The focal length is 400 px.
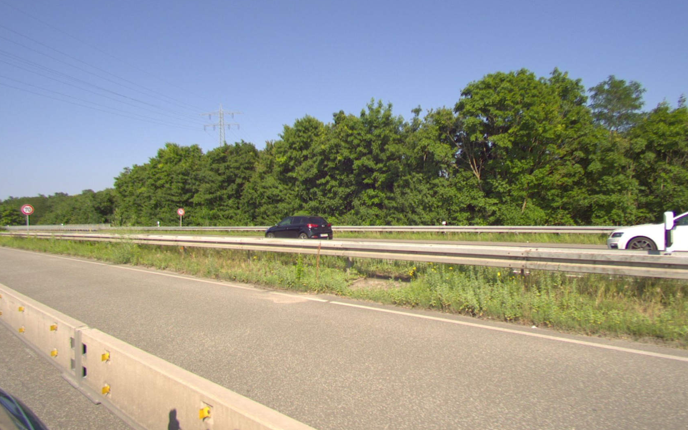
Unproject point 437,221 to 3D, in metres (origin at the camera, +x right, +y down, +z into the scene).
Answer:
(6.28, 0.43, 27.13)

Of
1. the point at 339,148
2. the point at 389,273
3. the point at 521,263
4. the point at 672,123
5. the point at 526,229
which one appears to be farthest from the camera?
the point at 339,148

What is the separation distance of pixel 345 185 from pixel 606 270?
26576mm

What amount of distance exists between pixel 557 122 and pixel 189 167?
125 ft

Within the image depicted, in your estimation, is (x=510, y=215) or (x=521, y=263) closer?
(x=521, y=263)

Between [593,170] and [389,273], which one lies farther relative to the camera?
[593,170]

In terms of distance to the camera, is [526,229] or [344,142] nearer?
[526,229]

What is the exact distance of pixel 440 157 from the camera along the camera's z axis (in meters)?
27.5

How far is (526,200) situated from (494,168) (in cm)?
283

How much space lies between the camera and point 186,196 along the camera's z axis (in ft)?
154

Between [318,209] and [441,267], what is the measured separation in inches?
1033

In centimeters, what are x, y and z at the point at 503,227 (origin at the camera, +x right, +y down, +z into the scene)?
(815, 61, 2060)

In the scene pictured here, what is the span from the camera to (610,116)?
26.7 meters

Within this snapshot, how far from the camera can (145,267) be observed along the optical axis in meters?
13.7

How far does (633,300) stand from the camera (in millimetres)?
5726

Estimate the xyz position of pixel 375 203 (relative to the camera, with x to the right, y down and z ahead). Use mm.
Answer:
(2351, -816, 30064)

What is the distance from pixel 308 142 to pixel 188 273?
23.6 meters

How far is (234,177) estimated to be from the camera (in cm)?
4164

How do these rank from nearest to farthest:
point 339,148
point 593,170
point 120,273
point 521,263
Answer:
point 521,263 → point 120,273 → point 593,170 → point 339,148

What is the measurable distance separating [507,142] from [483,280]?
57.0 feet

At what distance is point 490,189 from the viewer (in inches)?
1038

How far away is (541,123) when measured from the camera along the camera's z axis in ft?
70.5

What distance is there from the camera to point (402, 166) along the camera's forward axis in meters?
28.2
